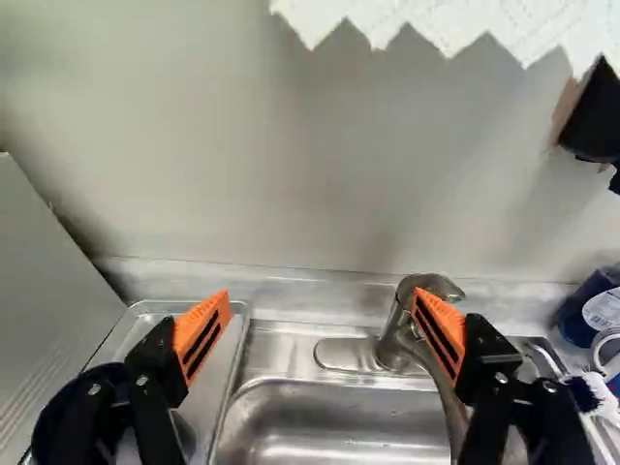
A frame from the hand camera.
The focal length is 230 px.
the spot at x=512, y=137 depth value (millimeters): 269
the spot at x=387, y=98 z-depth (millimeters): 252
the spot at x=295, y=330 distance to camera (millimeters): 437
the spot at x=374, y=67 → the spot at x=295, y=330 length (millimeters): 413
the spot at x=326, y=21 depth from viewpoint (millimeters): 67
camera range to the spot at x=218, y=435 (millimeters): 299
